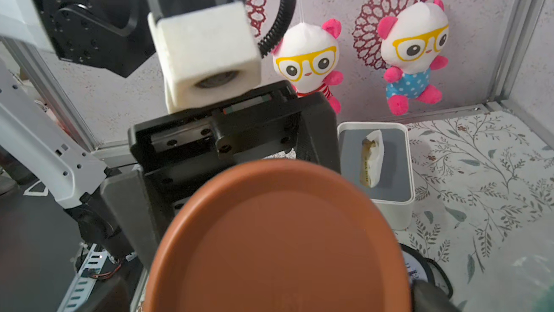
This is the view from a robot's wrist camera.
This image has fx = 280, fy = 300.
### Would a person carrying the brown-orange lid over to the tissue box at pixel column 391, row 194 have to move it toward the right or the left side of the photo?
right

### With the tissue box at pixel column 391, row 194 as the destination, does the brown-orange lid travel closer to the camera or farther from the camera?
farther

